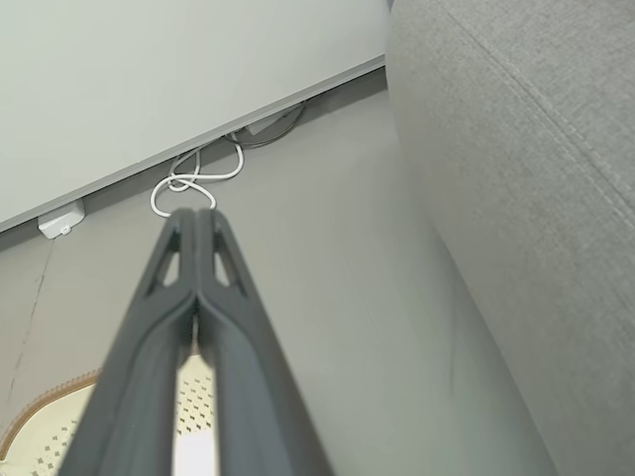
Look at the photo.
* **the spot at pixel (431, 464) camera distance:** 491 mm
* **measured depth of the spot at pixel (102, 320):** 703 mm
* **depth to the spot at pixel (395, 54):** 427 mm
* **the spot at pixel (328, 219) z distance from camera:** 709 mm
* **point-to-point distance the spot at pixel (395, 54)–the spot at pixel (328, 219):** 315 mm
